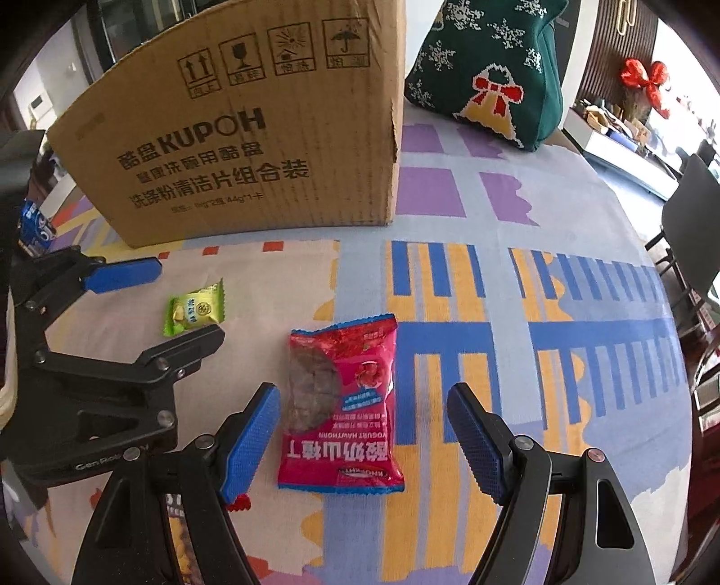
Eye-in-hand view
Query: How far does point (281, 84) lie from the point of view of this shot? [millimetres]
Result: 83 mm.
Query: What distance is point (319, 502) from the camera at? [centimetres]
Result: 10.5 cm.
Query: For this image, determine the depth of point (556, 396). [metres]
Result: 0.121 m.
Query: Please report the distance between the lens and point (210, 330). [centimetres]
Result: 12.7 cm.
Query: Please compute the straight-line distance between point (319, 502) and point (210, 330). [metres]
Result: 0.101 m.
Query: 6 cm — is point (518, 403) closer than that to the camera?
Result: No.
